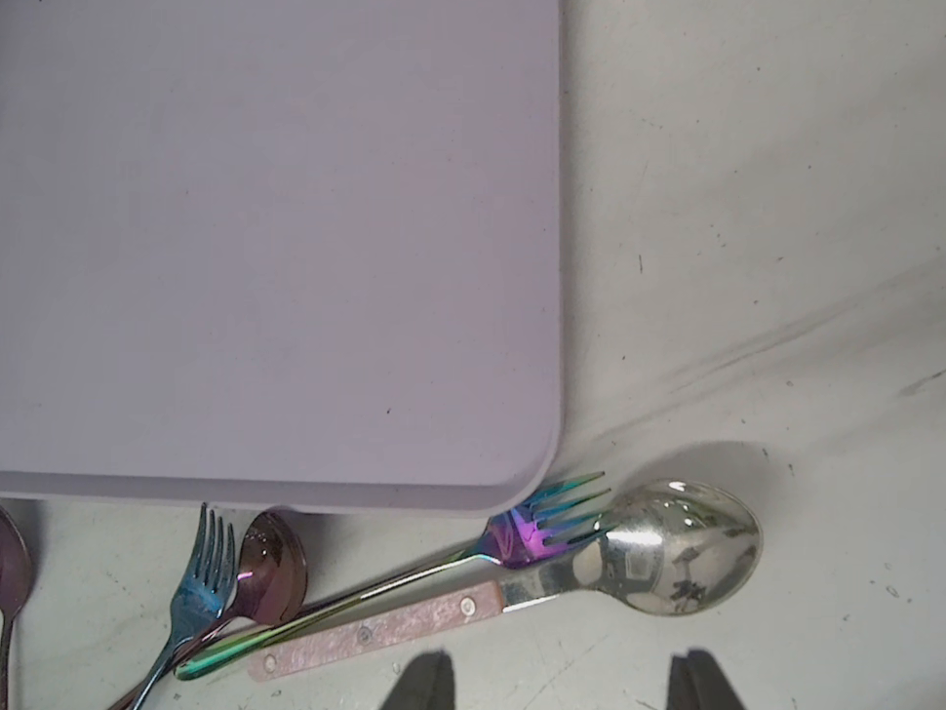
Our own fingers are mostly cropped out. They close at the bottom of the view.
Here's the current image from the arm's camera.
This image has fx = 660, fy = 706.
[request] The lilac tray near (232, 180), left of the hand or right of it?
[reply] Left
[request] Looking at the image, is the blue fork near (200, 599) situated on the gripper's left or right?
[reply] Left
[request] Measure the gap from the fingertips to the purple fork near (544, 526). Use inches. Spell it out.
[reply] Six inches
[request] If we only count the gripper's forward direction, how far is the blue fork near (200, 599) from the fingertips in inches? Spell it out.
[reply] Five inches
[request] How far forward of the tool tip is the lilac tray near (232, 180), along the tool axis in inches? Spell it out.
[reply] Nine inches
